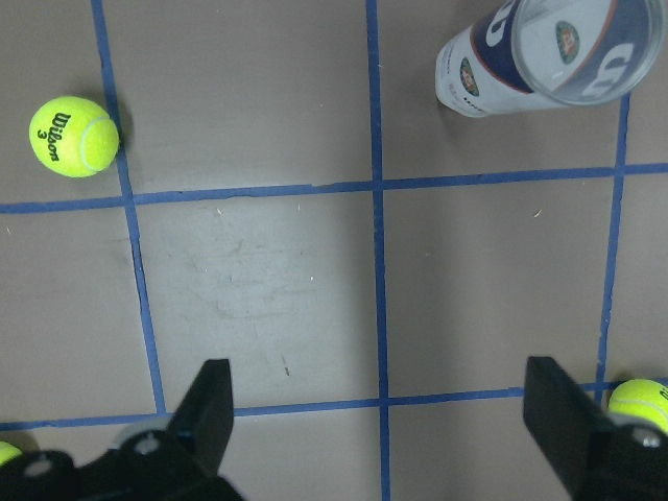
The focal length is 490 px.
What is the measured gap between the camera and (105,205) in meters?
0.46

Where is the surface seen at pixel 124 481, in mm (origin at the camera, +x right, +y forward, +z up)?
(-40, 89, -43)

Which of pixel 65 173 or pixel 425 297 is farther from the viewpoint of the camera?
pixel 425 297

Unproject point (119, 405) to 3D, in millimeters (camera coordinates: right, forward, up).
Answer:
(-237, 518, -167)

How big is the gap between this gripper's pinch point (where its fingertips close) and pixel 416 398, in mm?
399

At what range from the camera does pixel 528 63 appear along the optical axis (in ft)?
0.84

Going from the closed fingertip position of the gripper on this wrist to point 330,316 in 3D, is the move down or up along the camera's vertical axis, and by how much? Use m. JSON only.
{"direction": "down", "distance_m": 0.032}

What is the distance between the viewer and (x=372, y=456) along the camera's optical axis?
547 millimetres

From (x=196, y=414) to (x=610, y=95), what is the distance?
0.25 m

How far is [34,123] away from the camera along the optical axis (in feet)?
1.28

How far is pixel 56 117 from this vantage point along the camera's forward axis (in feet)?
1.27

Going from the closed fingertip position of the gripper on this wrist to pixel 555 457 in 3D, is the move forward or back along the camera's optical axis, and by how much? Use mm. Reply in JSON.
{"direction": "back", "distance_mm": 36}

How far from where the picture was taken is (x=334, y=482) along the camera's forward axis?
0.55 metres

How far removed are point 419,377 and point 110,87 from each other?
0.42 meters

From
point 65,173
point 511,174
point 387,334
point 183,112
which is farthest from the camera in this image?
point 387,334

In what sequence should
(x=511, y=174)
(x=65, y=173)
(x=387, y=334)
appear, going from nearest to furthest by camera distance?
1. (x=65, y=173)
2. (x=511, y=174)
3. (x=387, y=334)

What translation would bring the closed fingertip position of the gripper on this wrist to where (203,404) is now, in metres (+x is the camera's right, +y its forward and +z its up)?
(-0.045, -0.042, 0.001)

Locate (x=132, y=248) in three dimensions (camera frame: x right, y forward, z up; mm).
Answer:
(-205, 476, 0)

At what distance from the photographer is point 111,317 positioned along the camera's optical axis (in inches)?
19.39

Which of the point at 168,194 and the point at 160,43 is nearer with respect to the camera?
the point at 160,43

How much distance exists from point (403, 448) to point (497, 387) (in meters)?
0.12

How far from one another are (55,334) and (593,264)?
554 mm

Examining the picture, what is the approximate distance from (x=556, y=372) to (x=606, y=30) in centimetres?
20.5

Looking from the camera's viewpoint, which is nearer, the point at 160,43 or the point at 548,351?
the point at 160,43

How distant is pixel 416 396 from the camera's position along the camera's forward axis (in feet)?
1.74

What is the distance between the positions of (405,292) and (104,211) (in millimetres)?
304

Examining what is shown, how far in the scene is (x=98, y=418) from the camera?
0.52 metres
